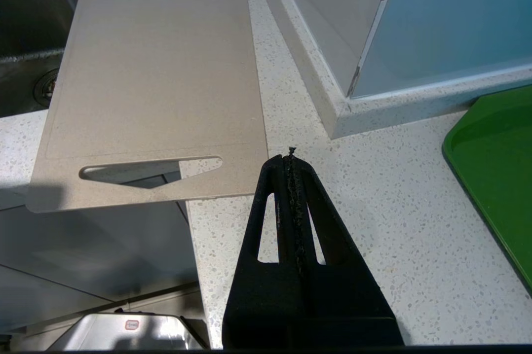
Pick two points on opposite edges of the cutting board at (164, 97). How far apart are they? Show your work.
Real span ≈ 24.8 cm
Edge pixels: (50, 107), (258, 89)
Span in the image = √((258 - 50)² + (107 - 89)²) = 209 px
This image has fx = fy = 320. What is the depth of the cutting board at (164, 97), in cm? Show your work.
Distance = focal length × real span / span in the image = 320 × 24.8 / 209 = 38.0 cm
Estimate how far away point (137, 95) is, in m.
0.379
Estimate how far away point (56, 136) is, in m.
0.351
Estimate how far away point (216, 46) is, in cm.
41.9
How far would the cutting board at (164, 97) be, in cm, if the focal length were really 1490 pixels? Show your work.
Distance = focal length × real span / span in the image = 1490 × 24.8 / 209 = 176.8 cm
